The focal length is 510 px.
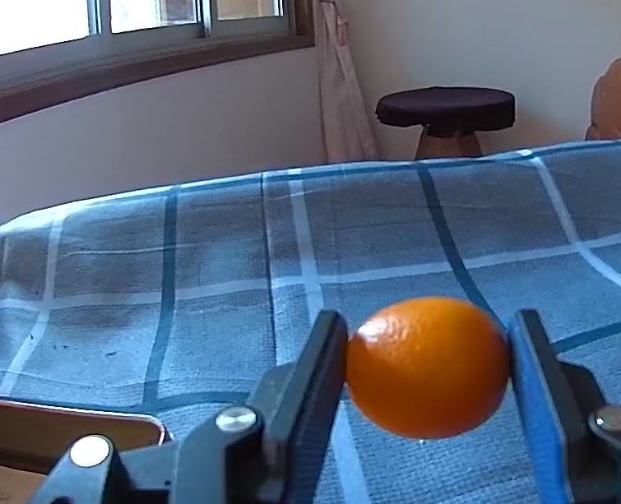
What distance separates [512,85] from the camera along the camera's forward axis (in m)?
2.210

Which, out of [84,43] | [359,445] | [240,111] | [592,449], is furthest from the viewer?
[240,111]

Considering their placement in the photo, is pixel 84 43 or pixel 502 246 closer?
pixel 502 246

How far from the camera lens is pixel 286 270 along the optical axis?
0.359m

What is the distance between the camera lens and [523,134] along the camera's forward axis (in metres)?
2.289

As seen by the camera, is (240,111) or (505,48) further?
(505,48)

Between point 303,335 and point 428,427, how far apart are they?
0.199 m

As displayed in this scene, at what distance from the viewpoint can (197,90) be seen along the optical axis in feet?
5.363

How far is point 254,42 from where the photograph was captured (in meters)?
1.867

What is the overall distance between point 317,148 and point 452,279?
216.6 cm

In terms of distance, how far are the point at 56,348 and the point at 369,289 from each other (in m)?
0.225

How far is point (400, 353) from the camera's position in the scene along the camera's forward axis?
0.110m

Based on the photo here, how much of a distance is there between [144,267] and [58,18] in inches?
47.26

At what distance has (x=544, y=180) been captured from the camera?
0.386 meters

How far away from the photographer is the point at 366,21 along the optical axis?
2379 millimetres

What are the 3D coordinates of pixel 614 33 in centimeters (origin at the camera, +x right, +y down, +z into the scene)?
(139.2, -102.2, 187.1)

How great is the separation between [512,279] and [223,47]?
1.642 m

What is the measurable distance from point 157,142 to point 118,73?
26.1 centimetres

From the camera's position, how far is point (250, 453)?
0.081 meters

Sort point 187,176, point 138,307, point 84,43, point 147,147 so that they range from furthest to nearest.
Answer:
point 187,176 > point 147,147 > point 84,43 > point 138,307

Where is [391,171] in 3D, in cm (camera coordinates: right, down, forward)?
(6.6, -6.5, 40.2)

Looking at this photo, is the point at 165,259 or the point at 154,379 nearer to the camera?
the point at 154,379

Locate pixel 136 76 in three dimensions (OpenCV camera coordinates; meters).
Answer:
(-0.537, -0.492, 1.368)
